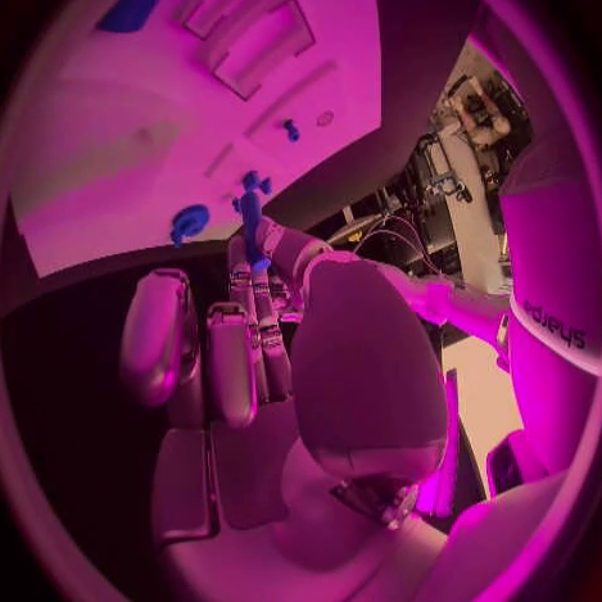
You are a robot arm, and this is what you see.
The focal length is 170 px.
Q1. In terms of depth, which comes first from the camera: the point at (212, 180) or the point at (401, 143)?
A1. The point at (212, 180) is nearer the lens.

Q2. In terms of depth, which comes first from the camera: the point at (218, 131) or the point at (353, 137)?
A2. The point at (218, 131) is nearer the lens.

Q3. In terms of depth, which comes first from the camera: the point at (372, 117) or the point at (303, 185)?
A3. The point at (372, 117) is nearer the lens.

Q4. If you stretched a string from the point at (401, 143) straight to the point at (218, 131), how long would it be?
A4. Roughly 390 millimeters in a straight line.

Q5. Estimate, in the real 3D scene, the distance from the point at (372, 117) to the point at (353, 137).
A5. roughly 47 millimeters

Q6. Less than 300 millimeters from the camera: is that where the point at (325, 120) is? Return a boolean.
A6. True

